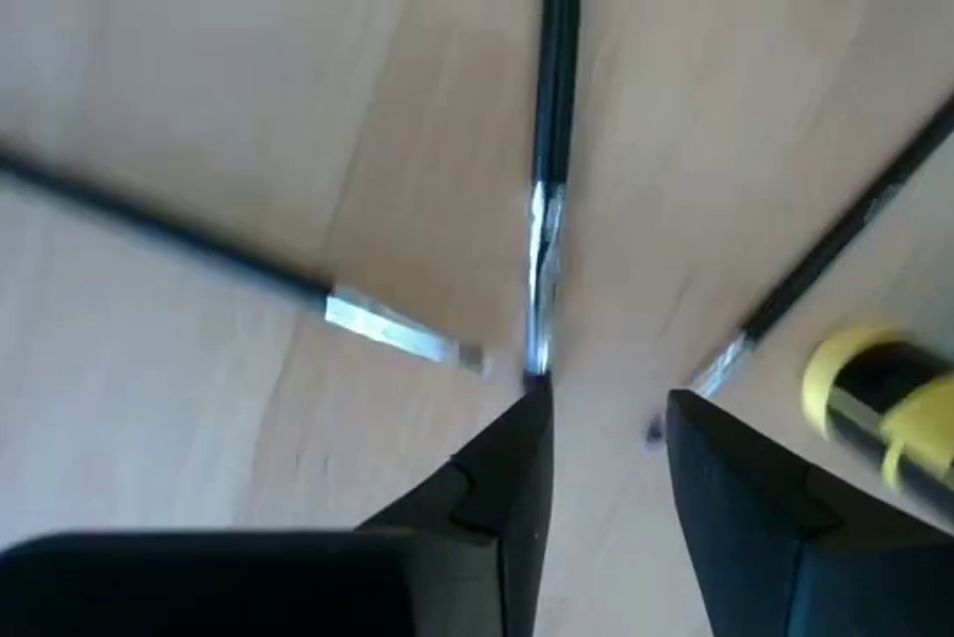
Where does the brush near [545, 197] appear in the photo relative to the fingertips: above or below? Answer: The brush near [545, 197] appears above the fingertips in the photo.
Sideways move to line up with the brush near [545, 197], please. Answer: Roughly 0.014 m left.
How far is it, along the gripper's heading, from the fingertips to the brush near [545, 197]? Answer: Still 0.032 m.
